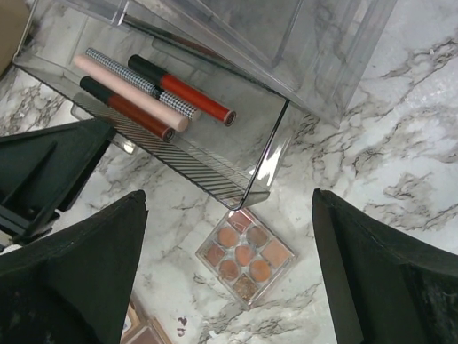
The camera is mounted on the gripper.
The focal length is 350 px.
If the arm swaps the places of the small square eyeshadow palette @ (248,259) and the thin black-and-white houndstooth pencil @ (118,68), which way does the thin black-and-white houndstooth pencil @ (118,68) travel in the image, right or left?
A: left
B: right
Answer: B: right
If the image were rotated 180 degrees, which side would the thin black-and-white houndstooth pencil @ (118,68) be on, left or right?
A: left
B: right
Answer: B: right
